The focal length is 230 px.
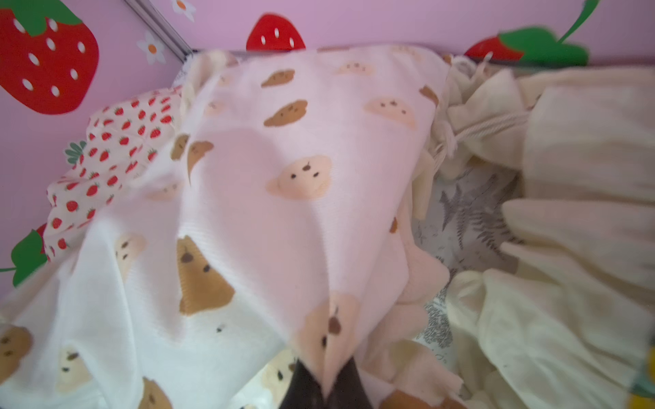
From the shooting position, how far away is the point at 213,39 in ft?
1.75

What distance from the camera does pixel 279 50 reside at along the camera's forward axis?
49.4 centimetres

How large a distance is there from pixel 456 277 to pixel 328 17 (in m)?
0.42

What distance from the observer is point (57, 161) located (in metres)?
0.45

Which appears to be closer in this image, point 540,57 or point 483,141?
point 483,141

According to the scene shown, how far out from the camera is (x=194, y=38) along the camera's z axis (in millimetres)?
549

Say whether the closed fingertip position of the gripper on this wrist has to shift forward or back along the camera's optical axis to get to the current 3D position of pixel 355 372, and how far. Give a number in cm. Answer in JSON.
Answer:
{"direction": "back", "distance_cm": 2.9}

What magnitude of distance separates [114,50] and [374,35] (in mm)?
533

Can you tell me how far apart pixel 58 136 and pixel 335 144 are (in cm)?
60.9

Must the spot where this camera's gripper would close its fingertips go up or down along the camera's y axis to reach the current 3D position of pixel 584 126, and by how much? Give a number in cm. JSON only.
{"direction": "up", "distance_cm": 10.9}

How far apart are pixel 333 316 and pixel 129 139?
0.47 m

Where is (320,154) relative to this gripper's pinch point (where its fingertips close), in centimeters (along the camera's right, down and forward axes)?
(-0.2, -7.7, 4.2)

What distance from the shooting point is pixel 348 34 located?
40.4cm

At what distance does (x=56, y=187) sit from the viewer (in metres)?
0.36

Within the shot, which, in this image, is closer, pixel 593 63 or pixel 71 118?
pixel 593 63

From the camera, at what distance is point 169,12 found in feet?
1.66

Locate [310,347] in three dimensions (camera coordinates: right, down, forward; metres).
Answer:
(-0.004, 0.044, 0.074)

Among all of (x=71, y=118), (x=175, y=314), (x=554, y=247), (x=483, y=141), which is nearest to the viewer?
(x=175, y=314)

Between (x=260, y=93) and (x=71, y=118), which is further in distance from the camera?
(x=71, y=118)

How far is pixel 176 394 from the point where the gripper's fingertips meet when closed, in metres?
0.07

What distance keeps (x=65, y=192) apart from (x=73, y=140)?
0.606 feet

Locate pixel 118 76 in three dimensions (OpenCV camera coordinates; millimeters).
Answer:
(-444, -252, 496)

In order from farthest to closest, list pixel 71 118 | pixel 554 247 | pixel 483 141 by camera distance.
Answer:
pixel 71 118, pixel 483 141, pixel 554 247

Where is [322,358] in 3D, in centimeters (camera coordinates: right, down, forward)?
(0.0, 4.5, 7.0)

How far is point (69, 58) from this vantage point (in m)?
0.43

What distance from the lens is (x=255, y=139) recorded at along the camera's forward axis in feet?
0.53

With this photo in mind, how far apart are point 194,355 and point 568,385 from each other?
22.6 centimetres
